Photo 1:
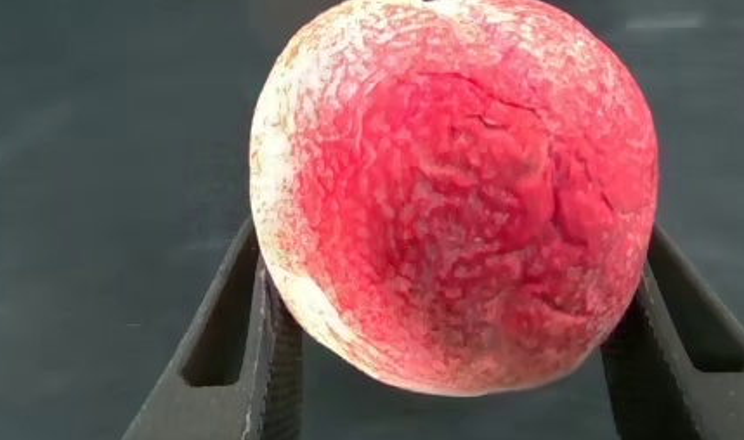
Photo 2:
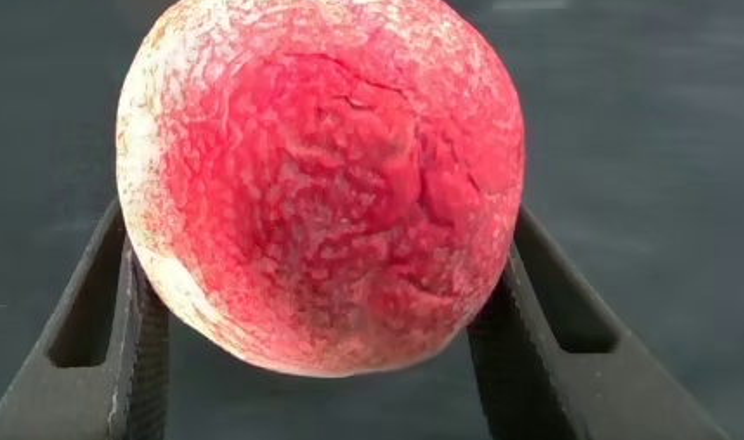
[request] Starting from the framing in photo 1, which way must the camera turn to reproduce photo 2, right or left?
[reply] right
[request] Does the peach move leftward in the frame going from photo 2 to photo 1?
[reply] no
